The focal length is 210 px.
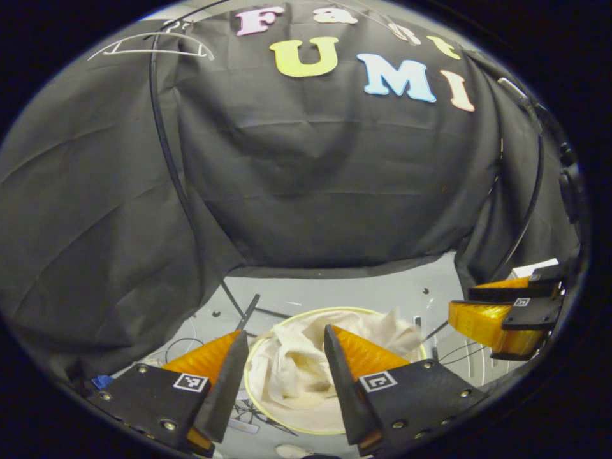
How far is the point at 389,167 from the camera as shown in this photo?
2.834 ft

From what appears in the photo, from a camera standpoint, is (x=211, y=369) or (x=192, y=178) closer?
(x=211, y=369)

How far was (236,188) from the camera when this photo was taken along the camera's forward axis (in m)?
0.937

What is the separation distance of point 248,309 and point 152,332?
24.63 inches

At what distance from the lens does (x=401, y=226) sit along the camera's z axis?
104.2cm

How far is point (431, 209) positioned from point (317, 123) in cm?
77.9

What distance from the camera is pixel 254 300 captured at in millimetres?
1063

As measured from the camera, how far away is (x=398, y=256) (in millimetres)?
1169

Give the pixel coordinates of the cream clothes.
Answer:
(300, 373)

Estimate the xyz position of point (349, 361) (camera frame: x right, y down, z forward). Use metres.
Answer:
(0.032, 0.099, 0.106)

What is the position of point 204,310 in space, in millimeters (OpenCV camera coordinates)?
(-608, 569, 1049)

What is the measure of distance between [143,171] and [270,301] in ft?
3.280

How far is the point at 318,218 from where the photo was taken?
102.7 centimetres

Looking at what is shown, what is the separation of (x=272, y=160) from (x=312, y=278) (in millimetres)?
779

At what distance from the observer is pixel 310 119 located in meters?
0.758

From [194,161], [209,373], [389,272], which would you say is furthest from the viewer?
[389,272]

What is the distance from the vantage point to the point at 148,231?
2.313 feet

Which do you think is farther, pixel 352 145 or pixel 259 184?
pixel 259 184
